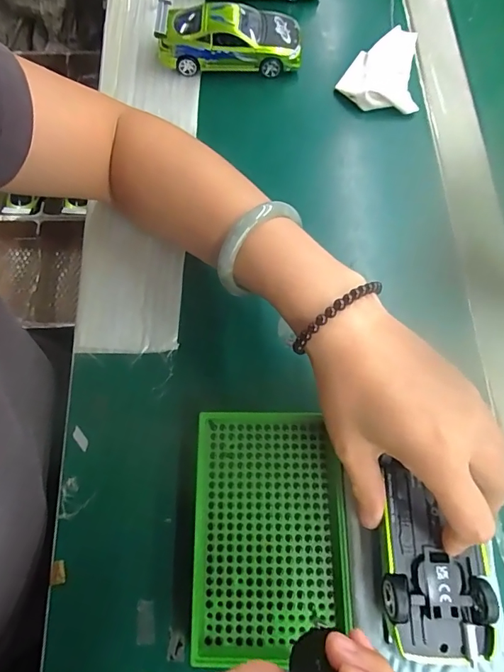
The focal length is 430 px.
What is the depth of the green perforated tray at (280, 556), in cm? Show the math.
Edge pixels: (271, 412), (271, 662)
Actual span ≈ 15.9 cm
Span in pixels = 662 - 412 = 250 px
Depth = focal length × actual span / span in pixels = 430 × 15.9 / 250 = 27.3 cm
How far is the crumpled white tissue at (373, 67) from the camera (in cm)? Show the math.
Edge pixels: (400, 25), (400, 112)
Actual span ≈ 8.1 cm
Span in pixels = 112 - 25 = 87 px
Depth = focal length × actual span / span in pixels = 430 × 8.1 / 87 = 40.0 cm
